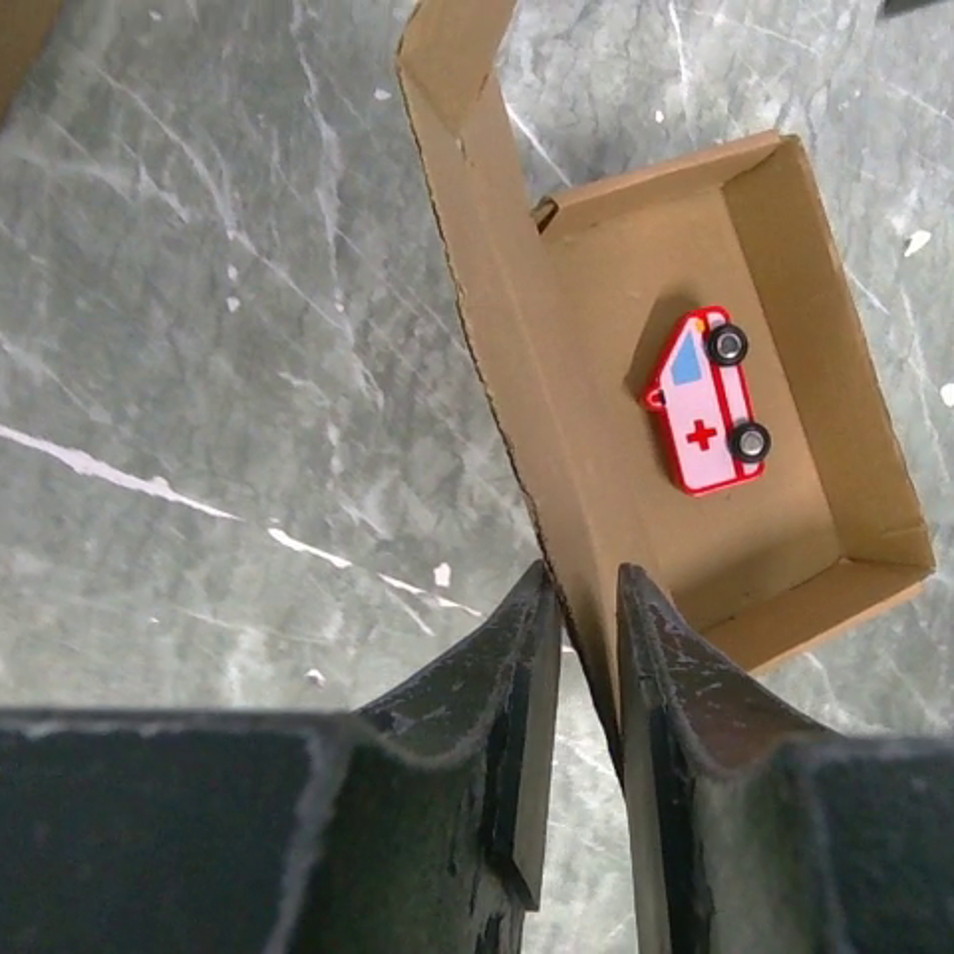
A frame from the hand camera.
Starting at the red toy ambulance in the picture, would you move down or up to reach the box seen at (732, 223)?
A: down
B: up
B
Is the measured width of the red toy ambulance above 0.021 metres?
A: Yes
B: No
A
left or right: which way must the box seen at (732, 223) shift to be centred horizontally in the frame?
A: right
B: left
B
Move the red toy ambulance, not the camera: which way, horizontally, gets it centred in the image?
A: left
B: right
A
